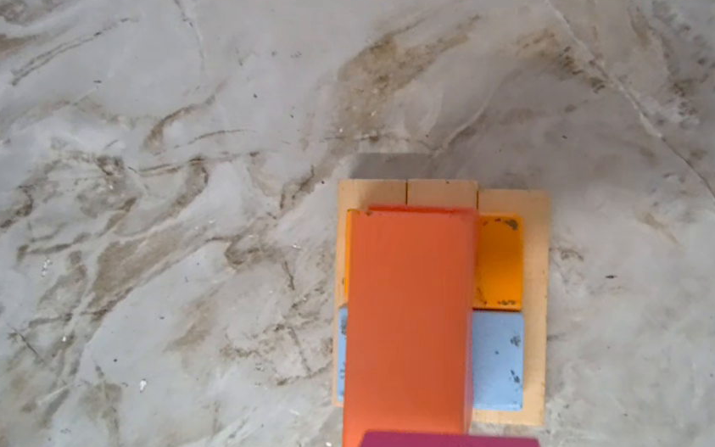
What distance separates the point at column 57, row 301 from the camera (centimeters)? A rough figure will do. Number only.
25
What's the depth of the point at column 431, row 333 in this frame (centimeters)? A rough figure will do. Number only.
13
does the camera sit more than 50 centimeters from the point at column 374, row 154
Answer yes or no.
no
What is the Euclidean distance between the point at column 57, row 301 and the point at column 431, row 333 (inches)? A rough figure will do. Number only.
7
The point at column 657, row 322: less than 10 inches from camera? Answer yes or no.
yes
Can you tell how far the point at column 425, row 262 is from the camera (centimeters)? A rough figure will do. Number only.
13
